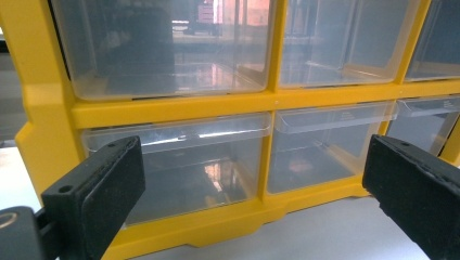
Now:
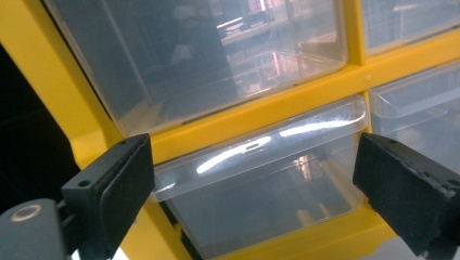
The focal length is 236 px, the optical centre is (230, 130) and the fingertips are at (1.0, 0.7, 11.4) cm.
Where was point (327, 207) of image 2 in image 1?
[229, 196]
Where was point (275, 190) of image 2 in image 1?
[190, 178]
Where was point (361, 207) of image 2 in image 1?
[254, 198]
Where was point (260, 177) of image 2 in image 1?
[181, 166]
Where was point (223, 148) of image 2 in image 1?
[163, 127]
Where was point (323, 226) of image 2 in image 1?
[222, 209]
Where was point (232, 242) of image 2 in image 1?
[146, 213]
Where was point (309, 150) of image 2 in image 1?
[228, 145]
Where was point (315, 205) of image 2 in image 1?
[221, 193]
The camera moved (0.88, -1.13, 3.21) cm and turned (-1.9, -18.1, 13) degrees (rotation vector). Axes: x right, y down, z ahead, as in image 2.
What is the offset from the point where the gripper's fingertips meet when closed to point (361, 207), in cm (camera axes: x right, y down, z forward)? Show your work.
Same point in image 1: (254, 198)
Lens distortion: small
Corrected for the turn = (254, 198) rotated by (1.9, 18.1, -13) degrees = (349, 179)
Disparity in y = 179 - 207 = -28 px
Pixels from centre = 179 - 130 = 49 px
Depth = (focal length * move down - pixels from centre * move ahead) / disparity = (236 * (-1.13) - 49 * 3.21) / (-28) = (-266.68 - 157.29) / (-28) = -423.97 / (-28) = 15.1 cm
Right of the camera = (x - centre x) * depth / focal length = (361 - 230) * 15.1 / 236 = 8.4 cm
Down from the camera = (y - centre y) * depth / focal length = (207 - 130) * 15.1 / 236 = 4.9 cm
Offset = (right, down, depth) - fingertips = (8.4, 4.9, 15.1) - (1.0, 0.7, 11.4) = (7.4, 4.2, 3.7) cm
Between the fingers? no
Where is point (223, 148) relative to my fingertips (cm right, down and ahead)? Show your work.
Same point in image 1: (163, 127)
Lens distortion: small
Corrected for the turn = (163, 127) rotated by (1.9, 18.1, -13) degrees = (239, 126)
Disparity in y = 126 - 148 = -22 px
Pixels from centre = 126 - 130 = -4 px
Depth = (focal length * move down - pixels from centre * move ahead) / disparity = (236 * (-1.13) - (-4) * 3.21) / (-22) = (-266.68 - (-12.84)) / (-22) = -253.84 / (-22) = 11.5 cm
Right of the camera = (x - centre x) * depth / focal length = (223 - 230) * 11.5 / 236 = -0.3 cm
Down from the camera = (y - centre y) * depth / focal length = (148 - 130) * 11.5 / 236 = 0.9 cm
Offset = (right, down, depth) - fingertips = (-0.3, 0.9, 11.5) - (1.0, 0.7, 11.4) = (-1.3, 0.2, 0.1) cm
Between the fingers? yes
